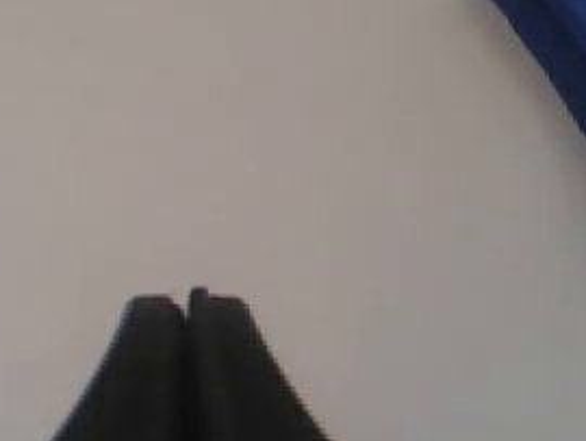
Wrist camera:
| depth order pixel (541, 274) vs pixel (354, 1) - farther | pixel (354, 1) |
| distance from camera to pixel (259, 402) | 0.093 metres |
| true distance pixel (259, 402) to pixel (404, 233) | 0.213 metres |
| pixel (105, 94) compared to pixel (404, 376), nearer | pixel (404, 376) |
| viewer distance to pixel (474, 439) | 0.262 metres |
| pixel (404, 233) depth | 0.304 metres |
